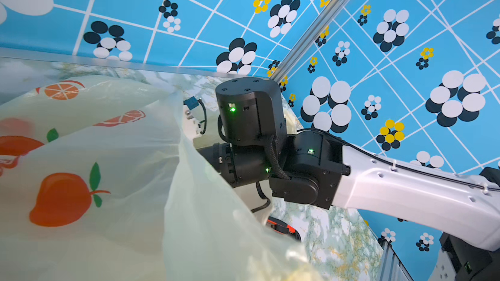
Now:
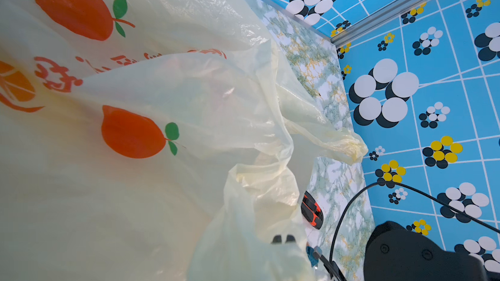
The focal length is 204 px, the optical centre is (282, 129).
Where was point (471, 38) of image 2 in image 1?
[370, 39]
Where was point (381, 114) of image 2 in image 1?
[332, 123]
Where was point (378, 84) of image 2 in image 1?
[320, 99]
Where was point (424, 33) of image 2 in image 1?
[336, 47]
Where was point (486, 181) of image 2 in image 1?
[433, 144]
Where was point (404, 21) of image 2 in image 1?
[319, 44]
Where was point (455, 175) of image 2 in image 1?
[409, 149]
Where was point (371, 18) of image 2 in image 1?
[294, 51]
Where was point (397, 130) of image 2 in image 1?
[350, 131]
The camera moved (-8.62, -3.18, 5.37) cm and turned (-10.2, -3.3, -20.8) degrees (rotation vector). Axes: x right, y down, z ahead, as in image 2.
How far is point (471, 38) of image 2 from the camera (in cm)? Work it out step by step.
In image 1: (370, 39)
Lens distortion: small, but non-square pixels can throw off triangulation
Estimated depth ≈ 55.6 cm
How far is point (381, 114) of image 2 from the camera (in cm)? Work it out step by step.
In image 1: (332, 123)
Lens distortion: small
Without the rotation = (332, 123) rotated by (10.2, 3.3, 20.8) degrees = (351, 108)
Shift in x = 351 - 381 = -30 px
Pixels from centre = 351 - 282 = 69 px
Depth = (focal length * move right - pixels from centre * move ahead) / shift = (204 * (-8.62) - 69 * 5.37) / (-30) = (-1758.48 - 370.53) / (-30) = -2129.01 / (-30) = 71.0 cm
